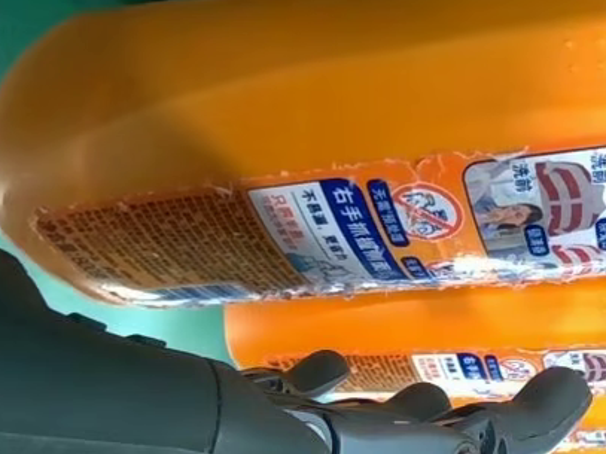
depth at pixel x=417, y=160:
13.6 centimeters
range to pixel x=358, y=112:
13.7 centimeters
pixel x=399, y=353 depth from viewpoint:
23.0 centimeters
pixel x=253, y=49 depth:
14.6 centimeters
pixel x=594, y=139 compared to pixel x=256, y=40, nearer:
pixel x=594, y=139
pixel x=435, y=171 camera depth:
13.6 centimeters
